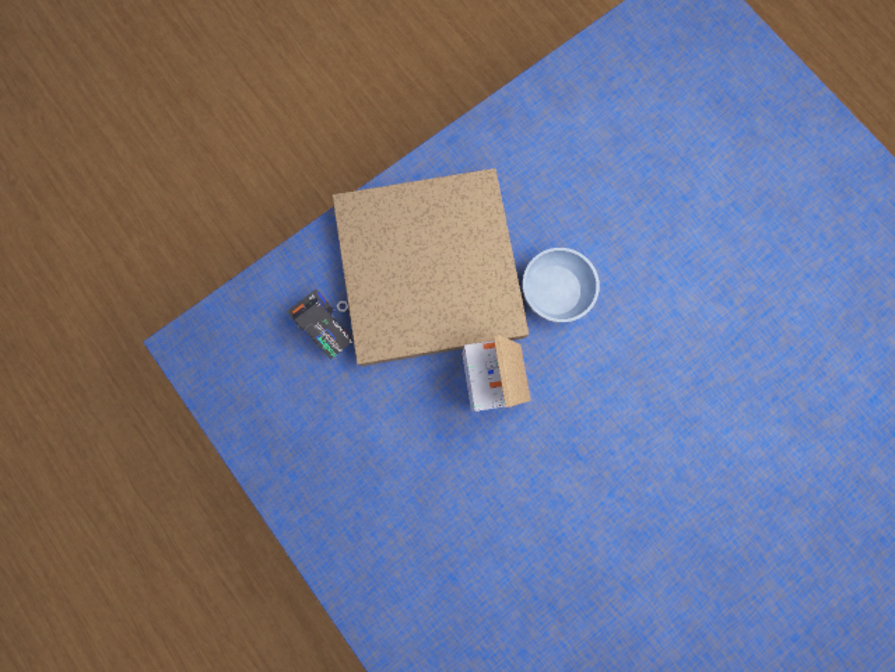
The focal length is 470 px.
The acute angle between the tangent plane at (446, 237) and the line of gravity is 90 degrees.
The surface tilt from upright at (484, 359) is 90 degrees.
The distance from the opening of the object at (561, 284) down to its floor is 3.4cm.
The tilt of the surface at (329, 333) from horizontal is 37 degrees.
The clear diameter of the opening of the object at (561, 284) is 10.3cm.
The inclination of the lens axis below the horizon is 82 degrees.
